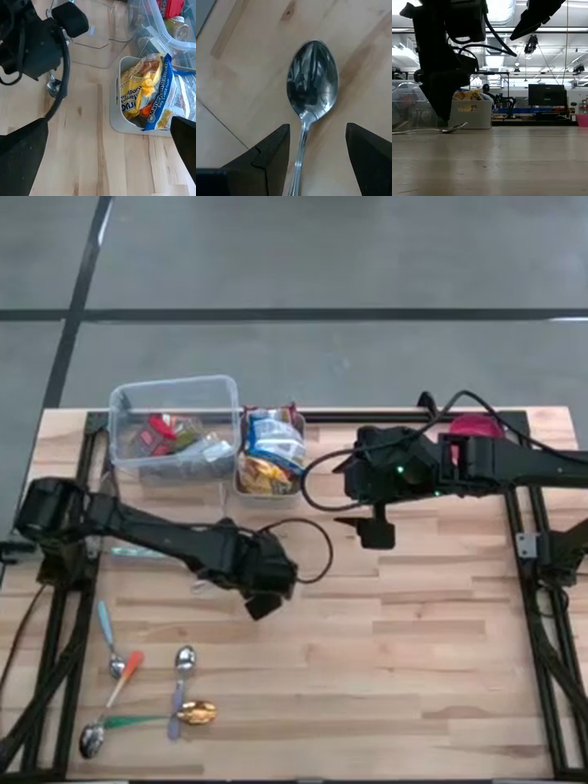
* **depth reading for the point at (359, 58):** 13 centimeters
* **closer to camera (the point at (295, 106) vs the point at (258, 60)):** The point at (295, 106)
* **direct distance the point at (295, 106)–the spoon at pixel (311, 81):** 2 centimeters
